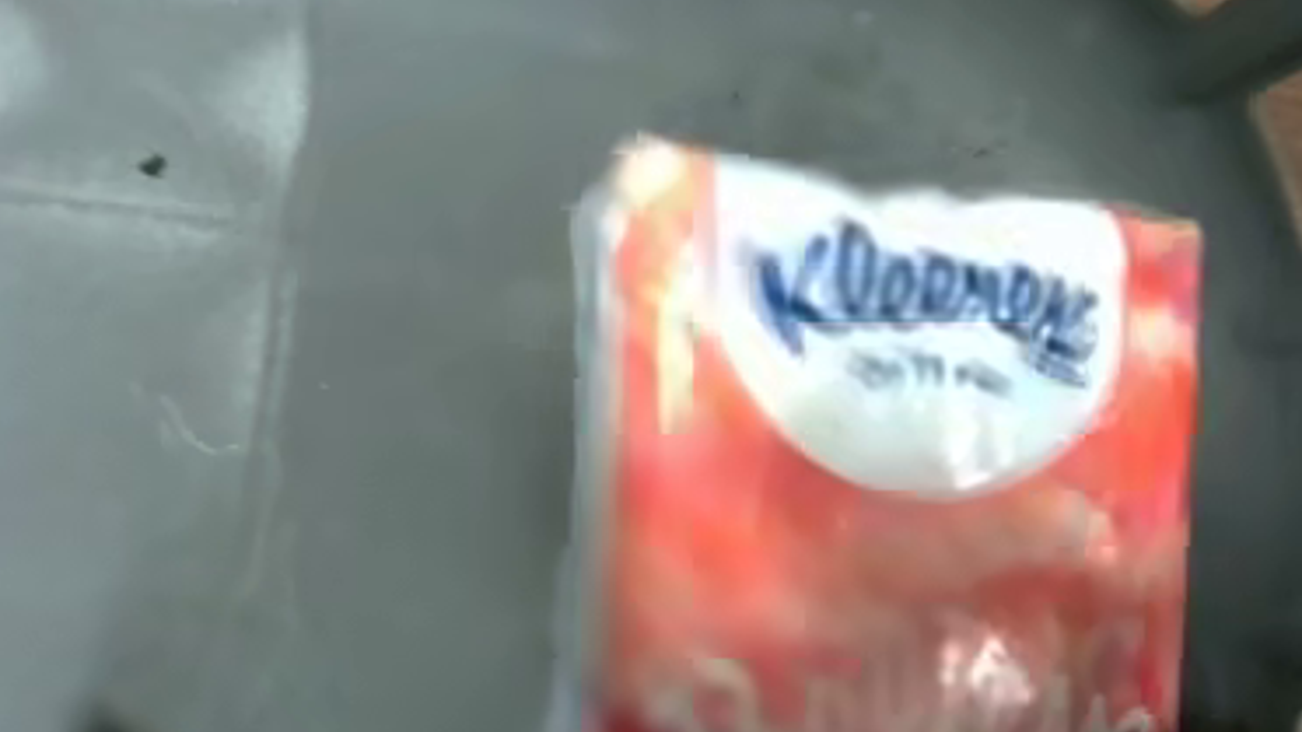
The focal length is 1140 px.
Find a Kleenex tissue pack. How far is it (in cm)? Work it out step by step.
Location: (897, 635)
Opposite edges: (578, 578), (1183, 598)
Apparent span = sqrt((1183 - 578)^2 + (598 - 578)^2) = 605 px
True span ≈ 4.7 cm
Depth = focal length * true span / apparent span = 1140 * 4.7 / 605 = 8.9 cm
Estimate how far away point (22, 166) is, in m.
0.111
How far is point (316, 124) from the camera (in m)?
0.113
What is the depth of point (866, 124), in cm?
11.8
